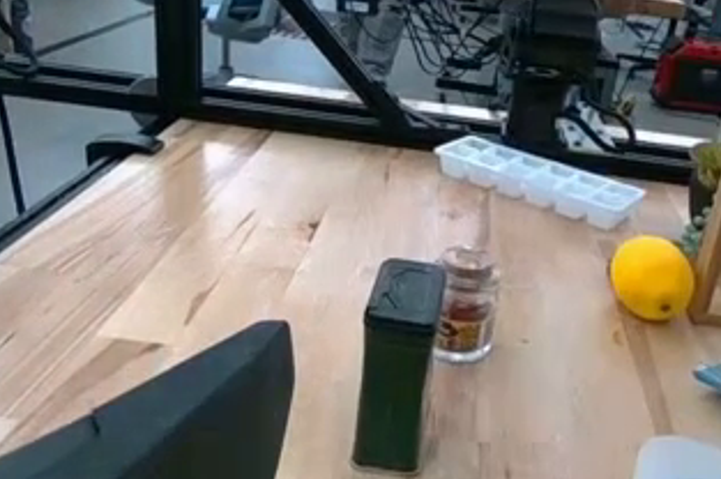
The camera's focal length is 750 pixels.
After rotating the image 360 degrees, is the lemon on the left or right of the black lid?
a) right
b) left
a) right

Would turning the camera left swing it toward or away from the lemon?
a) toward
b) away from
b) away from

